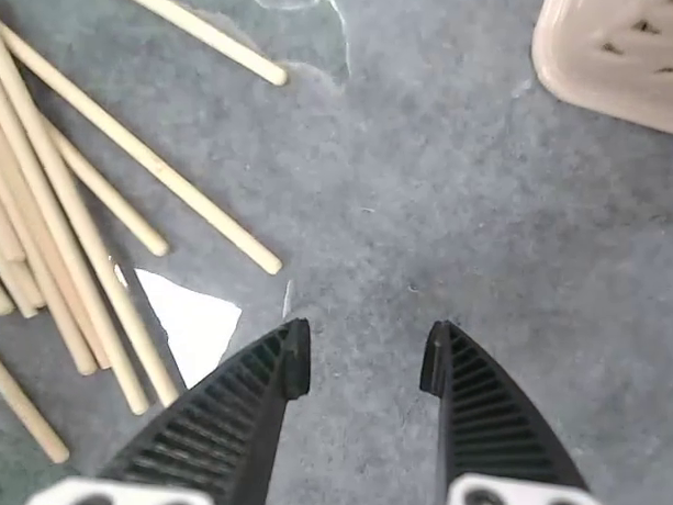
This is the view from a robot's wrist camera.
Q1. From where this photo was taken, how far away is the spot at pixel (316, 193)?
A1. That's 17.2 centimetres.

Q2. Okay, the spot at pixel (651, 468) versus the spot at pixel (638, 33): which one's closer to the camera?
A2. Closer: the spot at pixel (638, 33)

Q3. The spot at pixel (99, 119) — depth?
A3. It's roughly 17.0 centimetres from the lens.

